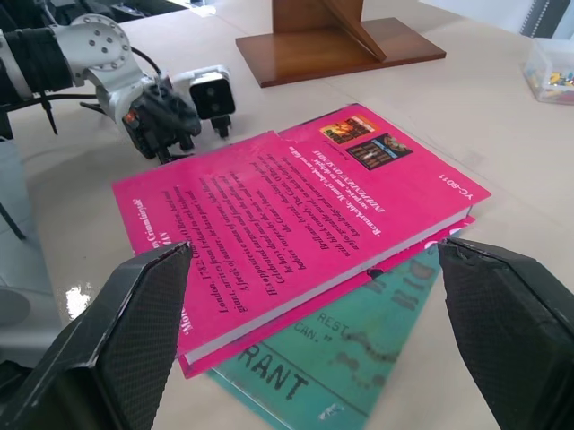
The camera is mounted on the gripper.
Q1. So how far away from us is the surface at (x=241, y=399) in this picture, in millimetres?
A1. 199 millimetres

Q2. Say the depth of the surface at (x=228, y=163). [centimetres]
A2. 28.7 centimetres

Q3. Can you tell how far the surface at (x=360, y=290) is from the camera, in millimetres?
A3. 234 millimetres

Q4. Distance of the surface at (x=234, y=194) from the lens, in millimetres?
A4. 261 millimetres

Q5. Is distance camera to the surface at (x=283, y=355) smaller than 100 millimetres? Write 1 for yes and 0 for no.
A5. 0

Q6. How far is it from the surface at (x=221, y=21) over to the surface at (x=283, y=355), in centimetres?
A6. 61.5 centimetres

